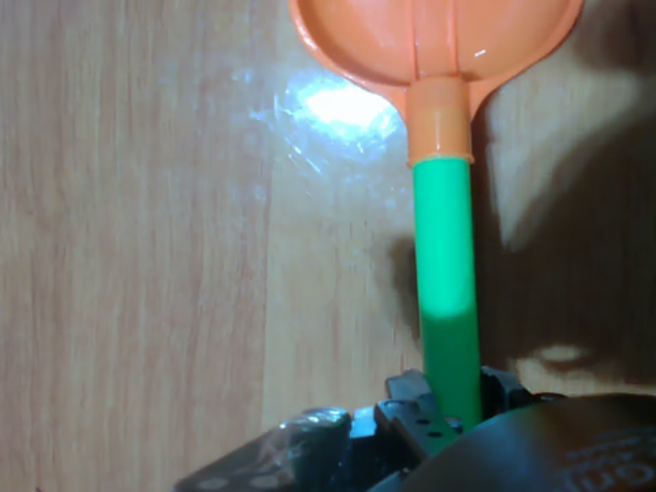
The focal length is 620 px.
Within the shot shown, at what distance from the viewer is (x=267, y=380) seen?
0.974ft

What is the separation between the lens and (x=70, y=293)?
0.30 meters

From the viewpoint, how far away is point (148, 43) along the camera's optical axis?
0.877 ft

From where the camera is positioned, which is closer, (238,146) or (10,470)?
(238,146)

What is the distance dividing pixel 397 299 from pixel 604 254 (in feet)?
0.29

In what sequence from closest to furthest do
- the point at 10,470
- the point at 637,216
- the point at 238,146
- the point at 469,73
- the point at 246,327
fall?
the point at 469,73 → the point at 637,216 → the point at 238,146 → the point at 246,327 → the point at 10,470

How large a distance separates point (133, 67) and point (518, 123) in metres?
0.17

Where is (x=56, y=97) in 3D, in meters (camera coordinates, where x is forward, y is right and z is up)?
(0.281, -0.121, 0.066)

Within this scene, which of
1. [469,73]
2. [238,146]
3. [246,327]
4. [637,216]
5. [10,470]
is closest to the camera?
[469,73]

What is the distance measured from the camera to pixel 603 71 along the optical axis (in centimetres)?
23.6

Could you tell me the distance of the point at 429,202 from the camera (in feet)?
0.61

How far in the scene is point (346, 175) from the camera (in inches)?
10.43

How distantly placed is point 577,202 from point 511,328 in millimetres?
60

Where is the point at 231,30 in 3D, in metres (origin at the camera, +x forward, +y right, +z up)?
(0.259, -0.040, 0.089)

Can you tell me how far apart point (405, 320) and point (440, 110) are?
0.371ft

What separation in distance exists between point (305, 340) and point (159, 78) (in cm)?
13.3

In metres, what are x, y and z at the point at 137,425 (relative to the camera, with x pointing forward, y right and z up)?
(0.317, -0.097, -0.091)

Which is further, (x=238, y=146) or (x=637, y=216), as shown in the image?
(x=238, y=146)

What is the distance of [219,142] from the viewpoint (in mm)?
272

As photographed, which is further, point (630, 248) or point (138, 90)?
point (138, 90)

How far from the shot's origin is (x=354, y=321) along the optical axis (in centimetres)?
28.1

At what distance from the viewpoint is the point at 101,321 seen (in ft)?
1.00

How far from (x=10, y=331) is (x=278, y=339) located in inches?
5.51
